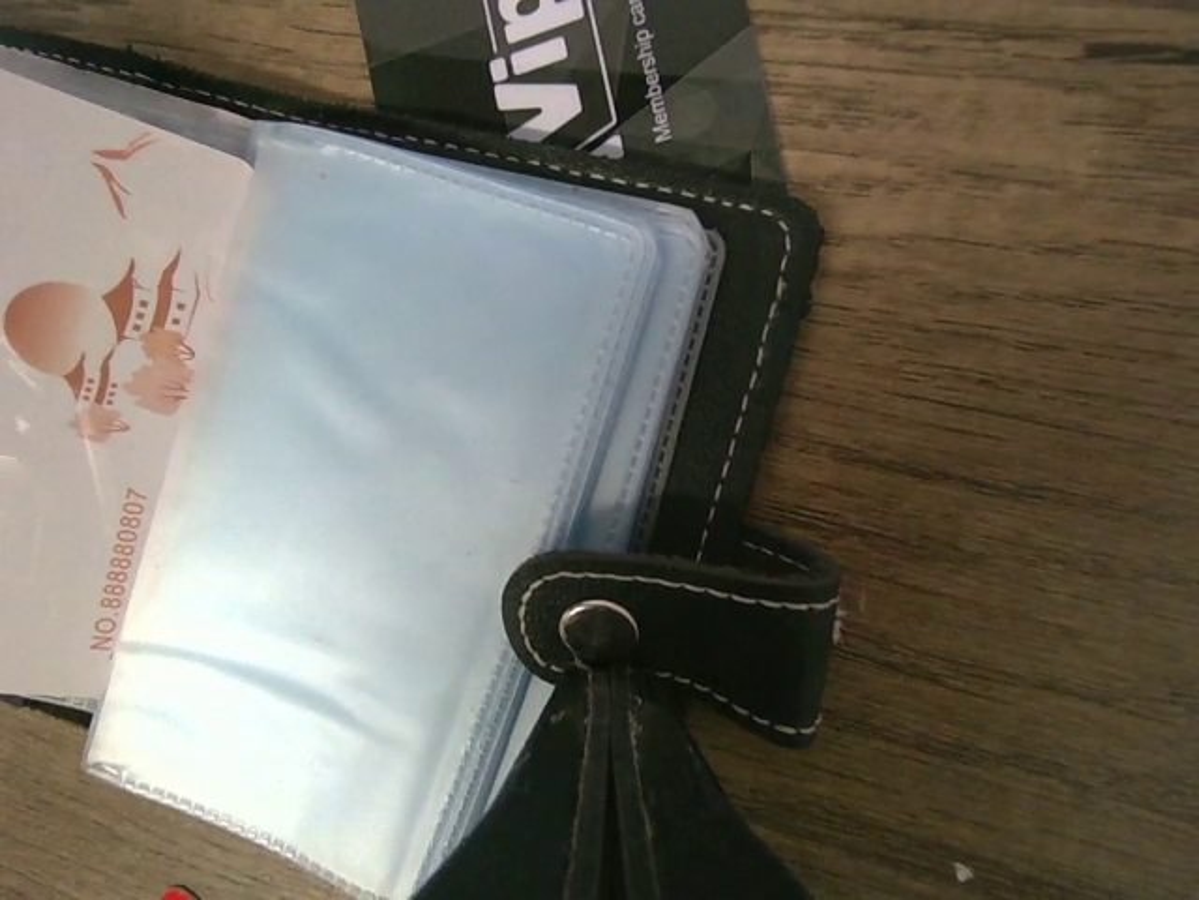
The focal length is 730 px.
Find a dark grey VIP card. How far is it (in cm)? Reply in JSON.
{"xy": [592, 75], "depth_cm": 9.9}
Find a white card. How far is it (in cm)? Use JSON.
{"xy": [118, 210], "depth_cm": 10.3}
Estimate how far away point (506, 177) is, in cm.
9.6
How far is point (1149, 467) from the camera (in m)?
0.086
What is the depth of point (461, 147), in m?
0.101
